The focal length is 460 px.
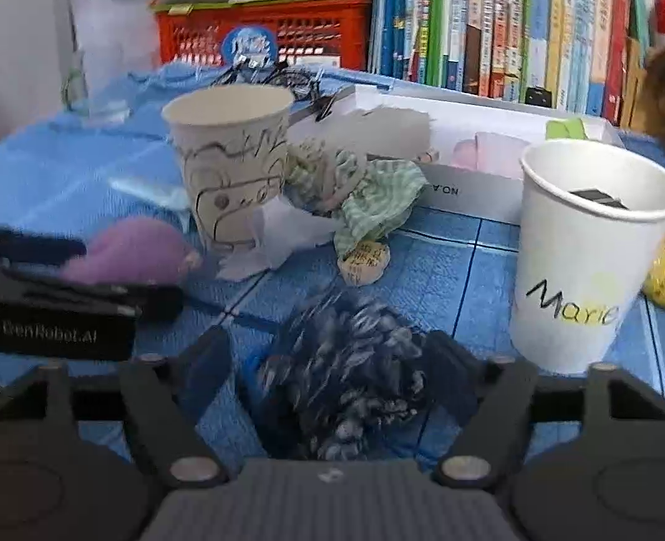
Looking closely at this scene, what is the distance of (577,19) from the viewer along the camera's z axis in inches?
19.25

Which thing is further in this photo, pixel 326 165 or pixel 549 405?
pixel 326 165

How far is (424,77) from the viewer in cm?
60.0

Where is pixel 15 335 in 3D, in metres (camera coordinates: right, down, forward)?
(-0.099, 0.023, 0.121)

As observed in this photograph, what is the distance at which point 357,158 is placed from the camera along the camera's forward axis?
269mm

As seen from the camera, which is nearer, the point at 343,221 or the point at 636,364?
the point at 636,364

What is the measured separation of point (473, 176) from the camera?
0.941 feet

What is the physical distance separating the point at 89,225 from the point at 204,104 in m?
0.124

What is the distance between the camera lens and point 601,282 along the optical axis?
0.513 feet

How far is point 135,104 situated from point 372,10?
35.6cm

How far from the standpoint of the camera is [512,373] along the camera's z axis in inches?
3.45

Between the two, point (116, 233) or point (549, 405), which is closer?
point (549, 405)

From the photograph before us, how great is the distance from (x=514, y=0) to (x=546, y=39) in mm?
70

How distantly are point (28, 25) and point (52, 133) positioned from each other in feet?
0.536

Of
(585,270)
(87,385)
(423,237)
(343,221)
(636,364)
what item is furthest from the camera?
(423,237)

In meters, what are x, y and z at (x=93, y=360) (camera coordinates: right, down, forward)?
(-0.083, 0.033, 0.145)

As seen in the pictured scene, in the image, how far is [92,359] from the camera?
0.476ft

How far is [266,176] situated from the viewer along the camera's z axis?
9.76 inches

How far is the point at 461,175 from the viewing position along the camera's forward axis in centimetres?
29.0

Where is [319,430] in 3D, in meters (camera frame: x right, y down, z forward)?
(-0.003, 0.044, 0.123)

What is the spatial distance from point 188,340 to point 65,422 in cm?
15.2

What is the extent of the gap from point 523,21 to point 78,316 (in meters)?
0.618

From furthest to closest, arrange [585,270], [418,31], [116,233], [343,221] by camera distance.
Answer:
[418,31]
[343,221]
[116,233]
[585,270]
